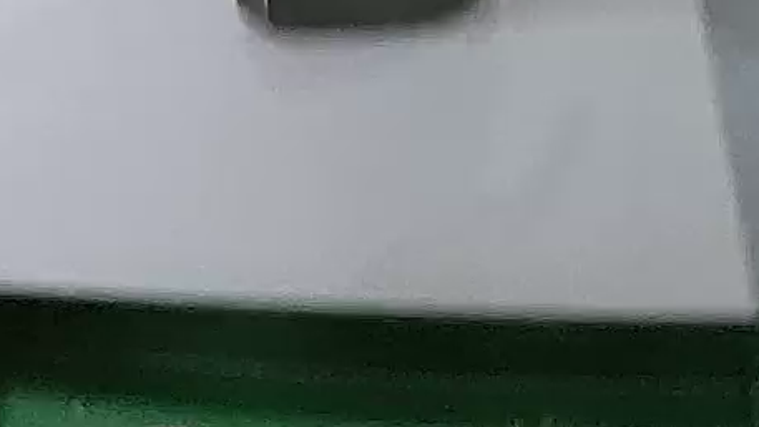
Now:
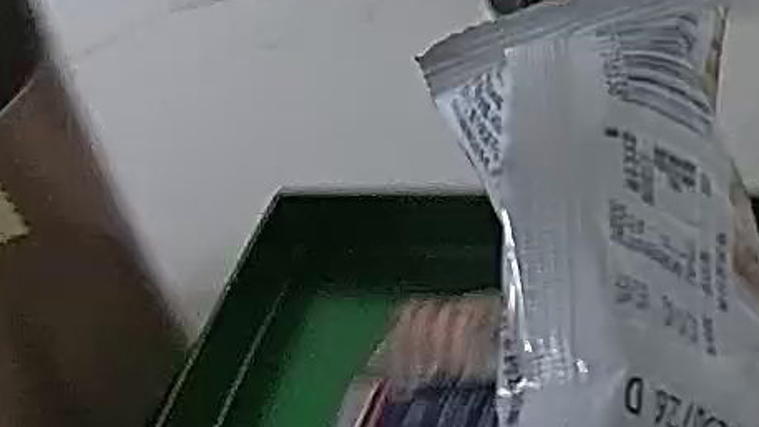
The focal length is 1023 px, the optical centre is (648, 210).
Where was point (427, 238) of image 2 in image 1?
[125, 343]
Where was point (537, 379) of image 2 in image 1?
moved
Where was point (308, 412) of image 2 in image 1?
out of view
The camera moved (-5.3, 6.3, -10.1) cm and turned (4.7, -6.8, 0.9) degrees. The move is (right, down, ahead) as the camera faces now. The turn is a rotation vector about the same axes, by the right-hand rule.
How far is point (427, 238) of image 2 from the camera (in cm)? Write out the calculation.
In image 1: (125, 343)
Lens distortion: too large to triangulate
Estimated depth ~ 43.6 cm
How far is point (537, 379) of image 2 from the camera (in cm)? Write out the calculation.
In image 1: it moved, so can't triangulate
Estimated depth ~ 10.3 cm
